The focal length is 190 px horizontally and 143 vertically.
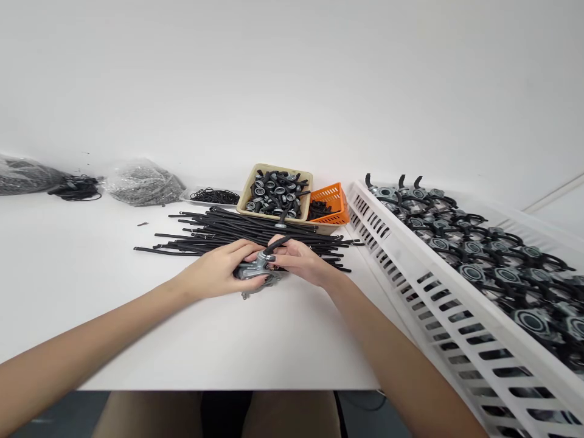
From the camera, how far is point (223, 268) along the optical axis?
0.25 metres

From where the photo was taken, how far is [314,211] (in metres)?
0.49

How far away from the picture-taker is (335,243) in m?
0.42

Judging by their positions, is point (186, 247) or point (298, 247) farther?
point (186, 247)

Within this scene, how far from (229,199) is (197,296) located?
33.9 centimetres

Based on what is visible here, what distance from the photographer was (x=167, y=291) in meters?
0.22

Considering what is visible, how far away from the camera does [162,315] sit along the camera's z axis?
21.6cm

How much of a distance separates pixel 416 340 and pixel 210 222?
0.41 metres

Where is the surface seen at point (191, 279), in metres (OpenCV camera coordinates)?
(-0.130, 0.104, 0.237)

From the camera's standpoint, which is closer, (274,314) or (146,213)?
(274,314)

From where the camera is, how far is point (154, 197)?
421mm

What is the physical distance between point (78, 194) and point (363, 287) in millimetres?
674

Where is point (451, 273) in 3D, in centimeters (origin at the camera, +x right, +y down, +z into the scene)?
(19.6, 9.0, 25.8)

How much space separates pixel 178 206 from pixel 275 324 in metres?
0.40

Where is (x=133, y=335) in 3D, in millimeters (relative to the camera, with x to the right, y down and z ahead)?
(-176, 171, 199)

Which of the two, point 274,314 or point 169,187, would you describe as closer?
point 274,314

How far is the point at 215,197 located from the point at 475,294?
511mm

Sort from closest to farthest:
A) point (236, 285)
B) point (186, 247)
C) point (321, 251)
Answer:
point (236, 285) → point (186, 247) → point (321, 251)

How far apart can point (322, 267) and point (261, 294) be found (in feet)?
0.38

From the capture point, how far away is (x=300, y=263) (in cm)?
25.9

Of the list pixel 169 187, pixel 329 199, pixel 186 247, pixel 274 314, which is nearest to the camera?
pixel 274 314

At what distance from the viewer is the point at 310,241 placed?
39.3 cm

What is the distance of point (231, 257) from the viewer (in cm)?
25.7
